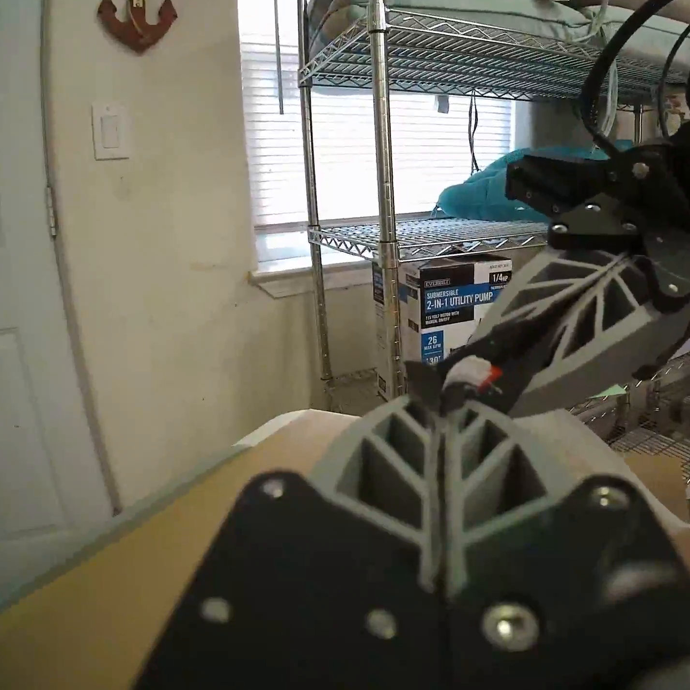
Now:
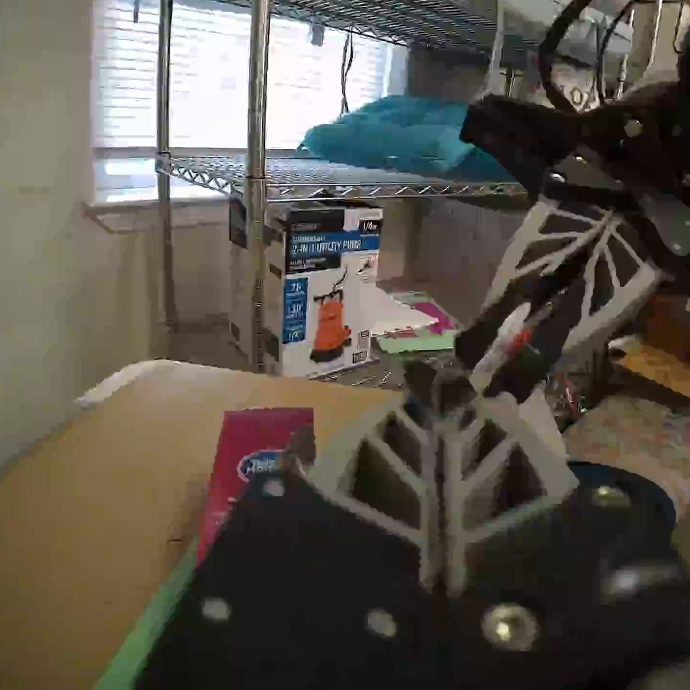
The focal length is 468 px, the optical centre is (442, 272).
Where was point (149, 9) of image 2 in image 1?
[292, 101]
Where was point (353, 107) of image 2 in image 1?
[483, 165]
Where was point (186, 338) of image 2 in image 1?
[340, 391]
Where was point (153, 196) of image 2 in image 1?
[307, 264]
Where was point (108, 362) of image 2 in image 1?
[267, 414]
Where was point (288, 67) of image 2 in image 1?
[418, 137]
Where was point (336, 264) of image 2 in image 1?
[469, 317]
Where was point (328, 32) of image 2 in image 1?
[452, 99]
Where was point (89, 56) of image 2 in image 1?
[244, 147]
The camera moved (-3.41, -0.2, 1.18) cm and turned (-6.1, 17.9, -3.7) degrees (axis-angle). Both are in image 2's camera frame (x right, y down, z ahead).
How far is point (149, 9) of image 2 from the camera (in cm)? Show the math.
Match in image 1: (292, 101)
Lens distortion: too large to triangulate
Estimated depth: about 93.1 cm
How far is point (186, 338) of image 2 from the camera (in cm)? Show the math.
Match in image 1: (340, 391)
Lens distortion: too large to triangulate
Estimated depth: about 113.7 cm
